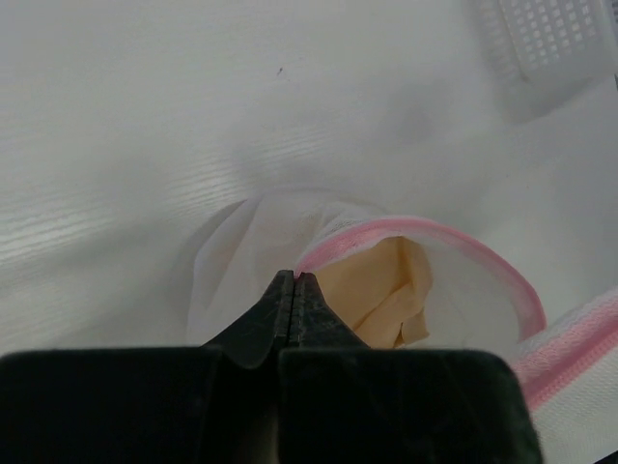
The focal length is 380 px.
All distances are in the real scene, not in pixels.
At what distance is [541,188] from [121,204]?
0.464 m

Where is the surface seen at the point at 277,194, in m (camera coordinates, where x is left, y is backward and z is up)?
(0.026, -0.285, 0.032)

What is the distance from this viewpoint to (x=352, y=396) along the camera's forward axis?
3.1 centimetres

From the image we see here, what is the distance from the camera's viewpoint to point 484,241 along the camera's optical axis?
0.405 metres

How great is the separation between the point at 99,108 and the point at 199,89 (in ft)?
0.212

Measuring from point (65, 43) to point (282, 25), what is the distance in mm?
151

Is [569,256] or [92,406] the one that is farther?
[569,256]

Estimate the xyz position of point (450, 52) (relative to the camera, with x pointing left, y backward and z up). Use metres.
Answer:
(-0.144, -0.388, 0.191)

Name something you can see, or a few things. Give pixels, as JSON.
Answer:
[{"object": "laundry bag", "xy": [475, 289]}]

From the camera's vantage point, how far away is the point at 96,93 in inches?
8.98

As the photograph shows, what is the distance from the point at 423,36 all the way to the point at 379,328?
0.941 ft

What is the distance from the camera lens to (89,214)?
0.225 m

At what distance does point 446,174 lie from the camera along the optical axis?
0.379m

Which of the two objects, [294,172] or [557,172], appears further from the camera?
[557,172]

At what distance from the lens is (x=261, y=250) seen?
0.273 metres

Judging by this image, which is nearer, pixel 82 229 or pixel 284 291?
pixel 284 291

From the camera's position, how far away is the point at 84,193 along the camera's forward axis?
224mm

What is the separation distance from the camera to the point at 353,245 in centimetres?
15.7
